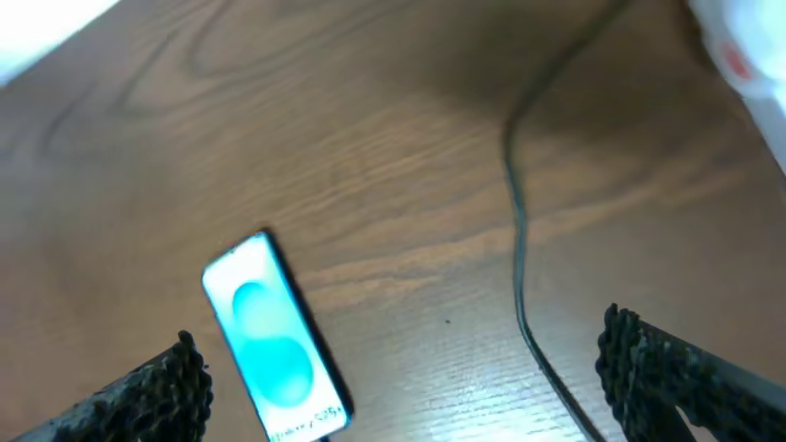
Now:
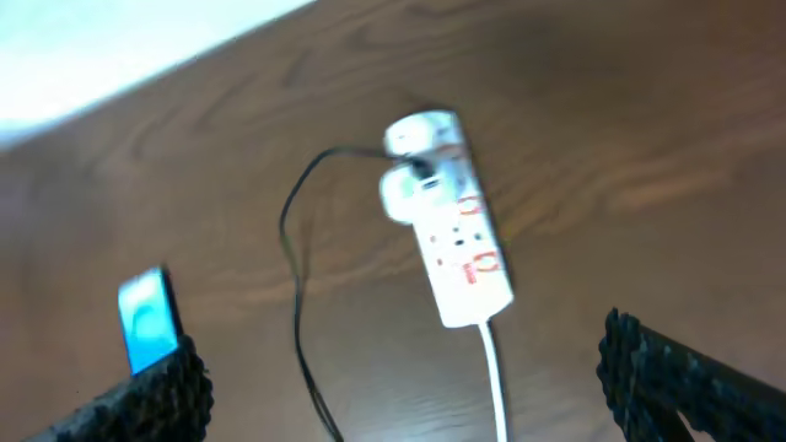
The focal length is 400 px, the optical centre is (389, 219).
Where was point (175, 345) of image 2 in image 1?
[306, 342]
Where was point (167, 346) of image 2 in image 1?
[294, 344]
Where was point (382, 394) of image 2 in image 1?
hidden
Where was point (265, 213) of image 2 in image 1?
[429, 123]
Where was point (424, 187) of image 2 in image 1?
out of view
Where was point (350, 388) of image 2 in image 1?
hidden
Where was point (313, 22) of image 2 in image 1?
out of view
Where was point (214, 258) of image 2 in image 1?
[348, 204]
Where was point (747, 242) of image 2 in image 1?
out of view
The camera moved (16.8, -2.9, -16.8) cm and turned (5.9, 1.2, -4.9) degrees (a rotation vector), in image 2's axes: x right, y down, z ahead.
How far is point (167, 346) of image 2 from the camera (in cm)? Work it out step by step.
Match in image 1: (294, 344)
Lens distortion: small
With the camera's turn undone = (294, 344) rotated by (-5.9, -1.2, 4.9) degrees = (269, 382)
Disparity in x = 269 − 167 = 102 px
Pixels from centre = 269 − 389 = -120 px
Depth = (focal length × move right − pixels from centre × move ahead) ÷ disparity = (400 × 16.8 − (-120) × (-16.8)) ÷ 102 = (6720 − 2016) ÷ 102 = 4704 ÷ 102 = 46.1 cm
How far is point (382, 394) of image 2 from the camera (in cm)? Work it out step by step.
Match in image 1: hidden, so can't triangulate
Depth by eye ≈ 38.2 cm
